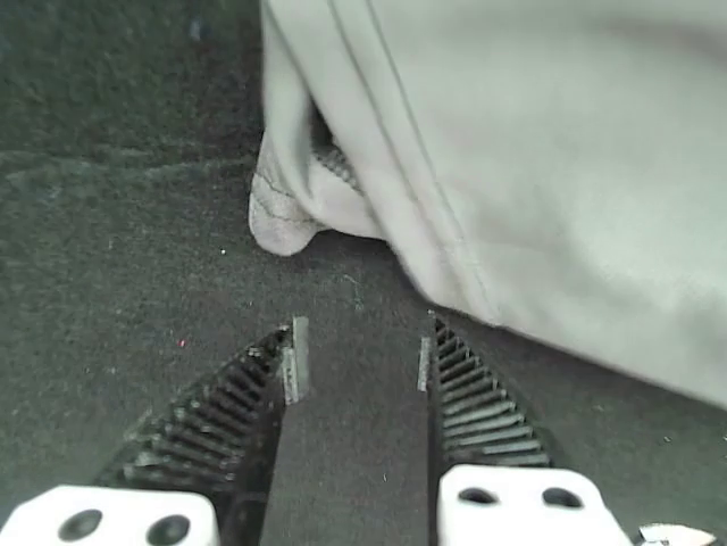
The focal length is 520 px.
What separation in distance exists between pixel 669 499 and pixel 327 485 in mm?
140

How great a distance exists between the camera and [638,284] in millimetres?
165

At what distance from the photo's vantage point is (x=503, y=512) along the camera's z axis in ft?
0.240

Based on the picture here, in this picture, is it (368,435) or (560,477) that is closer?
(560,477)

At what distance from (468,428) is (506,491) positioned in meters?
0.016

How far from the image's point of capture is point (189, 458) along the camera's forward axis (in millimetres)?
86

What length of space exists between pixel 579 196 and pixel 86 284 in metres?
0.169

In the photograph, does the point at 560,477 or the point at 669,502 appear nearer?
the point at 560,477

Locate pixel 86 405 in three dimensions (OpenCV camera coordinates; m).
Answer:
(-0.102, 0.054, 0.201)

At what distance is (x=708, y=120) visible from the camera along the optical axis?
0.148 m

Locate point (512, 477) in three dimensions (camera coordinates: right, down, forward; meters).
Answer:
(0.025, 0.032, 0.080)

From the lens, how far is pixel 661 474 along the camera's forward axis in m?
0.206

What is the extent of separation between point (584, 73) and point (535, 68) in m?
0.014

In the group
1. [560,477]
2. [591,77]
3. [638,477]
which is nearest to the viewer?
[560,477]

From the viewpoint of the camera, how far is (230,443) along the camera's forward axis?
9.1 centimetres

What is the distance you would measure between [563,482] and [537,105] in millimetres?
108

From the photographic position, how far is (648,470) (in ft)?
0.676

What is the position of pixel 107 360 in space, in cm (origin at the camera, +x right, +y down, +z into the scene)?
(-9.1, 3.5, 19.4)

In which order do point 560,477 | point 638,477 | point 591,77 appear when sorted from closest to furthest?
point 560,477 < point 591,77 < point 638,477

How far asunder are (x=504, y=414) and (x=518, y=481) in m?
0.018

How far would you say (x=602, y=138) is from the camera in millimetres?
153

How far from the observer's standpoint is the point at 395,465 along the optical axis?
0.213 meters
